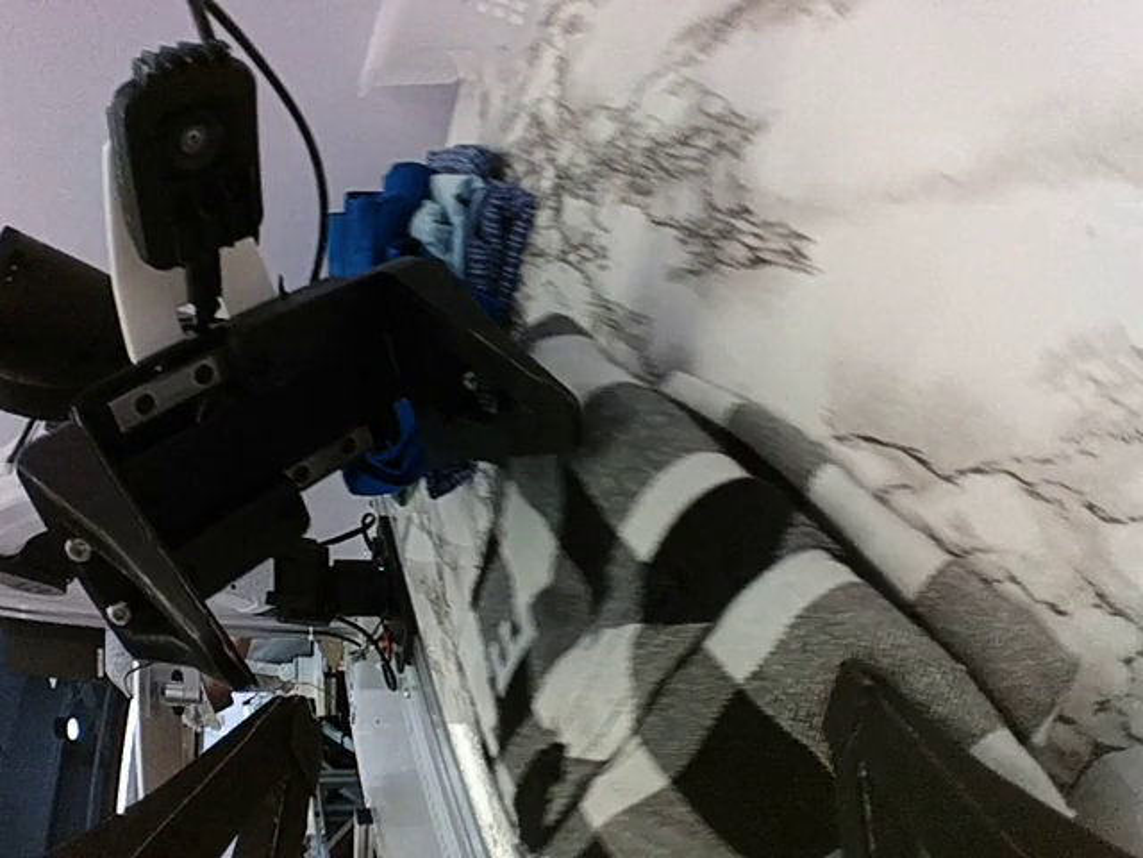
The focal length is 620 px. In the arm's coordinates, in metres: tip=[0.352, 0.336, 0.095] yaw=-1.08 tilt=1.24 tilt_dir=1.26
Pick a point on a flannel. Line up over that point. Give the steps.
Flannel: at (715, 608)
Going straight down, the gripper lands at: (738, 707)
Offset right in the image ≈ -0.006 m
Offset up in the image ≈ 0.021 m
Image right, in the arm's axes = (cos(yaw), sin(yaw)) = (cos(-1.08), sin(-1.08)) = (0.471, -0.882)
Image up, in the arm's axes = (-sin(yaw), cos(yaw)) = (0.882, 0.471)
Move = offset right · image right + offset up · image up = -0.006 · (0.471, -0.882) + 0.021 · (0.882, 0.471) = (0.016, 0.015) m
Target = tip + move = (0.352, 0.336) + (0.016, 0.015) = (0.368, 0.351) m
Distance to move = √(0.016² + 0.015²) = 0.022 m
Lined up already (within 0.02 m)? 0.022 ≥ 0.02, so no
